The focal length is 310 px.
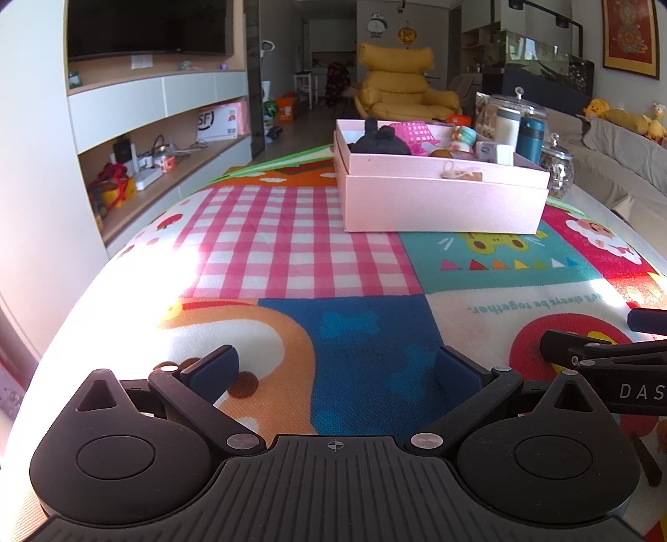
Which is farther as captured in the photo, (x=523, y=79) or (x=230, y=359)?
(x=523, y=79)

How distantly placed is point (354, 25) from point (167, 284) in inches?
256.74

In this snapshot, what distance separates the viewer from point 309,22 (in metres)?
4.705

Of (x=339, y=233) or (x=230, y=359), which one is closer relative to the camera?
(x=230, y=359)

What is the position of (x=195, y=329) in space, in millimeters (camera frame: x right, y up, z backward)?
(-80, -32, -168)

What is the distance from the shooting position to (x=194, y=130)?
188.9 cm

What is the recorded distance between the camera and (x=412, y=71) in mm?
2159

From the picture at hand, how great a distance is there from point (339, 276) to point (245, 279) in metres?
0.065

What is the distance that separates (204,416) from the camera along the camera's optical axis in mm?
68

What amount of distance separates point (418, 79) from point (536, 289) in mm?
2632

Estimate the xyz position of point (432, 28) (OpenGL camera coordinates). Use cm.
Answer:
(173.9, 433.1, -402.3)

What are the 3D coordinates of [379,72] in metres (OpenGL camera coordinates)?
(0.378, 1.658, -2.152)

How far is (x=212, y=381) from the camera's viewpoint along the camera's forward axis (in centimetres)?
11.4

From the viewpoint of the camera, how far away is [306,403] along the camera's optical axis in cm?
13.5

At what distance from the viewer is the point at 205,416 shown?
0.068 metres

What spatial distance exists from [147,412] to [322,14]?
6682 millimetres

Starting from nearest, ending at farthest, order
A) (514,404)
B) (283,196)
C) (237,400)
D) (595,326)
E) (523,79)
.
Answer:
(514,404) < (237,400) < (595,326) < (283,196) < (523,79)

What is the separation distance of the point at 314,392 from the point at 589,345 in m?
0.134

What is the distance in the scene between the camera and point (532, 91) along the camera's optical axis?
5.715 ft

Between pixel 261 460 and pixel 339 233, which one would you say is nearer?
pixel 261 460

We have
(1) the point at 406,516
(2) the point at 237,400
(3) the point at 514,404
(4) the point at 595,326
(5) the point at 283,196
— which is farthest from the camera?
(5) the point at 283,196

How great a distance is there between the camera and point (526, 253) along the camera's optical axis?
0.242m

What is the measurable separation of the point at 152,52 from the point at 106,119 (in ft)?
1.926
